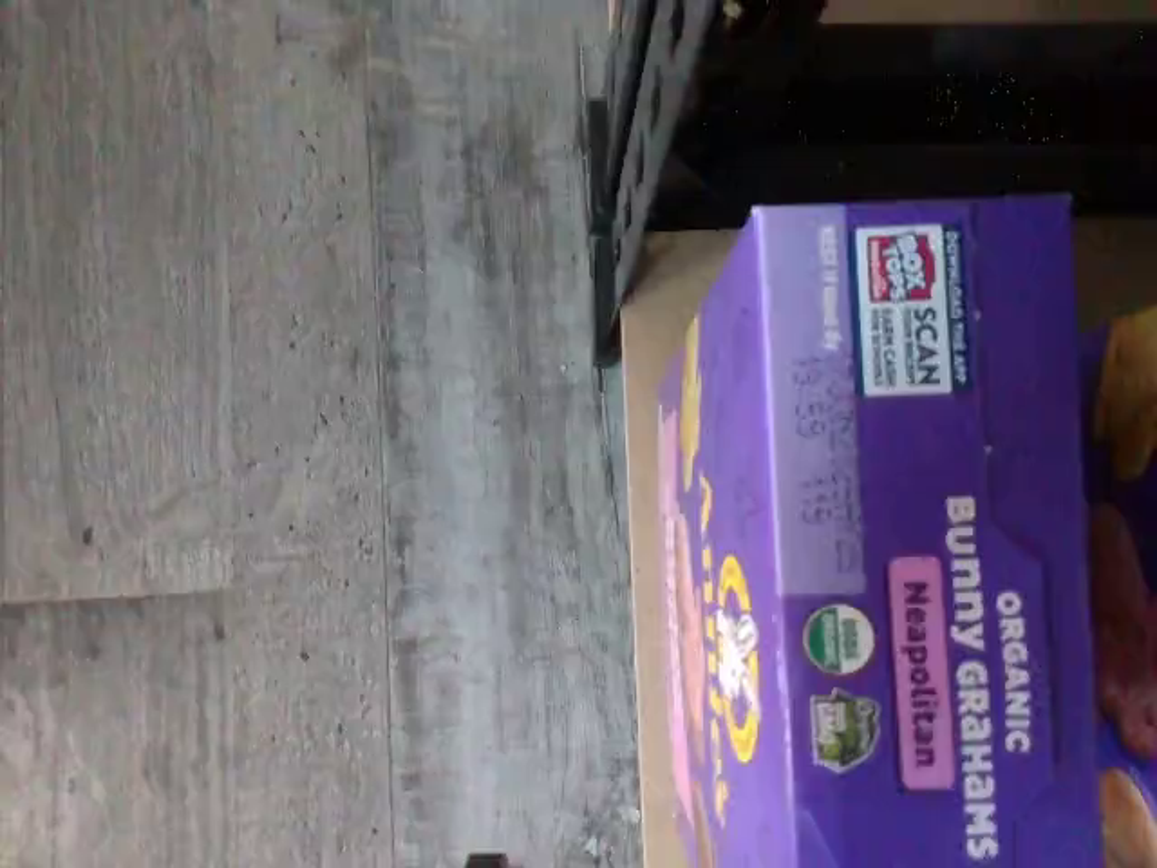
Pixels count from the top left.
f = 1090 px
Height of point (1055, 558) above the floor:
27.6 cm.
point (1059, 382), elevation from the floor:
27.6 cm.
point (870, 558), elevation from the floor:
27.5 cm.
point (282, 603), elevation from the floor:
0.0 cm.
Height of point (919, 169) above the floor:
13.2 cm.
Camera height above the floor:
42.6 cm.
